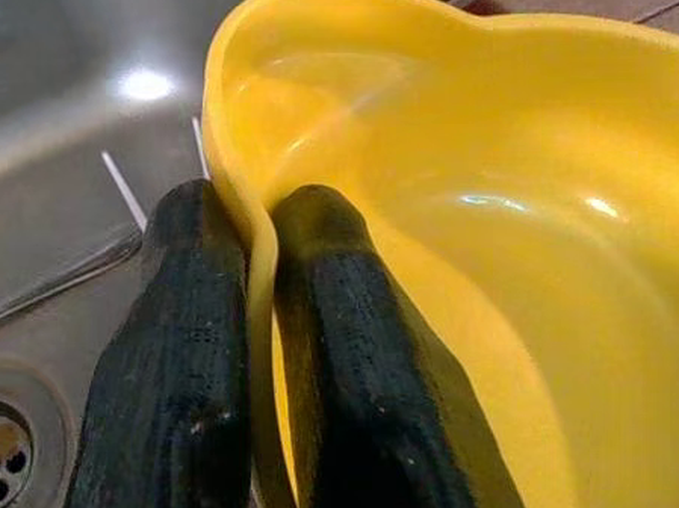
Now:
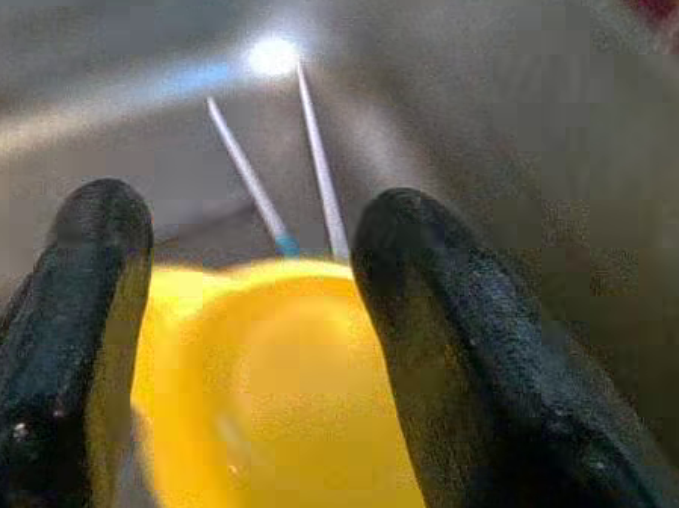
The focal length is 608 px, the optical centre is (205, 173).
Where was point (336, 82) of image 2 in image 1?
hidden
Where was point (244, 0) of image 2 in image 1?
[102, 37]
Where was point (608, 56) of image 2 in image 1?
hidden
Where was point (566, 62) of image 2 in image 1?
hidden
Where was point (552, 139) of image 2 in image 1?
hidden
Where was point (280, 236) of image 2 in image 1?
hidden
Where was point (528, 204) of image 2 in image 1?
hidden
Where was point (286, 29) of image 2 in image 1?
[151, 57]
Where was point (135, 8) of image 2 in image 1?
out of view
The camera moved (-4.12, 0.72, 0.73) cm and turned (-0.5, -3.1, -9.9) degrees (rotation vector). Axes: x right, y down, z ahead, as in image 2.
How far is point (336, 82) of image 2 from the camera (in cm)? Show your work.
In image 1: hidden, so can't triangulate
Estimated depth: about 31.1 cm
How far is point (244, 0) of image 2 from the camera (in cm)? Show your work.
In image 1: (102, 37)
Lens distortion: small
Corrected for the turn = (102, 37) rotated by (0.5, 3.1, 9.9) degrees = (160, 20)
Disparity in x = 160 - 244 = -84 px
Pixels from centre = 160 - 205 = -45 px
Depth = (focal length * move right - pixels from centre * move ahead) / disparity = (608 * (-4.12) - (-45) * 0.73) / (-84) = (-2504.96 - (-32.85)) / (-84) = -2472.11 / (-84) = 29.4 cm
